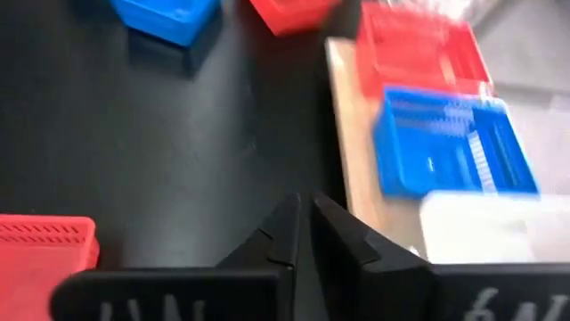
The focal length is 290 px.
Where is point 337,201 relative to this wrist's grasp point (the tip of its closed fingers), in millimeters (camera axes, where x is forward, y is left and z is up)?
(238, -53, -31)

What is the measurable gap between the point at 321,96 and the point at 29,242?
35.7 cm

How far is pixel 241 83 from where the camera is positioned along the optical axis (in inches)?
15.43

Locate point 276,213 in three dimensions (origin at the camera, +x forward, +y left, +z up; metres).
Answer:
(0.086, 0.002, -0.016)

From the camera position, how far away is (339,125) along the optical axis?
34.5cm

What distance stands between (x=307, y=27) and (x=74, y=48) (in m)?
0.326

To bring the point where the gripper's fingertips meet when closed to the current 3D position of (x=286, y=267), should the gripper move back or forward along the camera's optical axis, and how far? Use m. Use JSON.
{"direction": "back", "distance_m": 0.052}

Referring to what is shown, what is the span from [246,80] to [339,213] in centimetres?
33.9

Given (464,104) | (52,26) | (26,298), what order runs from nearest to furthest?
(26,298), (464,104), (52,26)

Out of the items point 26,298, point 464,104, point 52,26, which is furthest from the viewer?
point 52,26

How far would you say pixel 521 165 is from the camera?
0.302 meters

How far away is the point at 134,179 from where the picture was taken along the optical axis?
313mm

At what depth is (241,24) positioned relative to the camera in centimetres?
43.7

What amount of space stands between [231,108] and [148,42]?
15.0cm

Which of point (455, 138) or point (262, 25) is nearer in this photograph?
point (455, 138)

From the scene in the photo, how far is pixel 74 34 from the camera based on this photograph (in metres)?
0.374

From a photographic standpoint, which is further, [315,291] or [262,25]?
[262,25]

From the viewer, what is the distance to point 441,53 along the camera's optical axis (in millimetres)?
403

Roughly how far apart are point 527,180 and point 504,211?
0.253 feet

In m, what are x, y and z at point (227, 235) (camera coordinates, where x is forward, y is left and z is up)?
(0.308, 0.059, -0.081)

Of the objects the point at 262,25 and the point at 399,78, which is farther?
the point at 262,25

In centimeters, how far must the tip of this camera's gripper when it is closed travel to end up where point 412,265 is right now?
5.4

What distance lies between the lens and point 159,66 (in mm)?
379

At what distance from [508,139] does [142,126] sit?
412 millimetres

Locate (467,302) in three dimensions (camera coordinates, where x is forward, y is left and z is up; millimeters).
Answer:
(36, -23, -18)

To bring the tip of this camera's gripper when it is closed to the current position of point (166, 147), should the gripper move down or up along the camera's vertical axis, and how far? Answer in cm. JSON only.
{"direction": "up", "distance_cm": 3.2}

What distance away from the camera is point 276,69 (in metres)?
0.413
